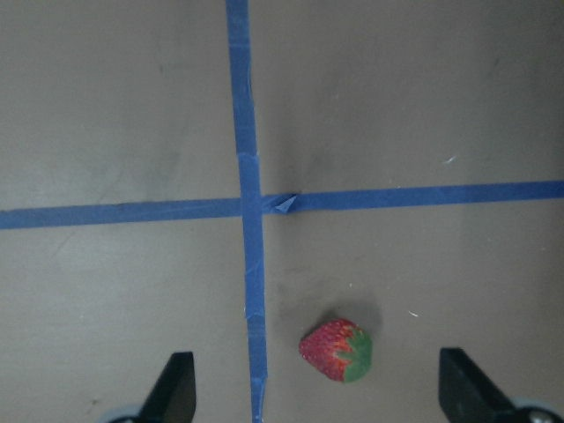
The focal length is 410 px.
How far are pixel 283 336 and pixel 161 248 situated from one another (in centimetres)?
7.9

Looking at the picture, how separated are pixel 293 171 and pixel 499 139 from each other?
103 millimetres

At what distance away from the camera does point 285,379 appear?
8.93 inches

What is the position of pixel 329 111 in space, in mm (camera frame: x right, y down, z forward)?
(21, -48, 191)

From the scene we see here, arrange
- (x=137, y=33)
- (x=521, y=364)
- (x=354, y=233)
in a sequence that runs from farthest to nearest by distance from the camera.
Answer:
1. (x=521, y=364)
2. (x=354, y=233)
3. (x=137, y=33)

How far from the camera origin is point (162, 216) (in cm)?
19.8

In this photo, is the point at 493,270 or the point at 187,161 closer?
the point at 187,161

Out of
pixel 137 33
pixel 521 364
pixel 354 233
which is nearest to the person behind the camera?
pixel 137 33

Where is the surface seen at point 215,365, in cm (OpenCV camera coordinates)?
(-3.7, 8.2, 22.1)

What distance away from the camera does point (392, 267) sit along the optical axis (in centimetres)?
21.4

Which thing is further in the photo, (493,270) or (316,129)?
(493,270)

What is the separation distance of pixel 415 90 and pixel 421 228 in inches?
2.70

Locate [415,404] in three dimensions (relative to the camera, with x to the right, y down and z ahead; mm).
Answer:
(77, 111, 237)

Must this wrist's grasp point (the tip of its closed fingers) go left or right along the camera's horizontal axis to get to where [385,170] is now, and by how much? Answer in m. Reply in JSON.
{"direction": "right", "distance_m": 0.038}

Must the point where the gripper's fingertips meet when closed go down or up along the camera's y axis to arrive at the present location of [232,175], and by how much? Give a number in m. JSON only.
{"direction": "up", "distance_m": 0.076}

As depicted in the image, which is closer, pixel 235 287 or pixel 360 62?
pixel 360 62

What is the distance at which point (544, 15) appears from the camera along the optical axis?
187 millimetres

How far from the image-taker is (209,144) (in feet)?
0.628

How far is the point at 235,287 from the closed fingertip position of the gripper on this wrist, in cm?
6.5

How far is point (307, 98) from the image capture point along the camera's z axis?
0.189 meters

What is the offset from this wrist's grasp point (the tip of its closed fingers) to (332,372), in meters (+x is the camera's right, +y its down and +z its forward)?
(0.012, 0.020, 0.039)

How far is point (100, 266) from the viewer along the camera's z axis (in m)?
0.202

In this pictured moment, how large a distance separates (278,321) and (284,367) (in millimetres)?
29

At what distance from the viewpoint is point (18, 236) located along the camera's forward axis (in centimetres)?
19.6

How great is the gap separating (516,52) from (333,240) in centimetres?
12.4

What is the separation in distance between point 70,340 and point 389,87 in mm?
204

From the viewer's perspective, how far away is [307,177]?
199 millimetres
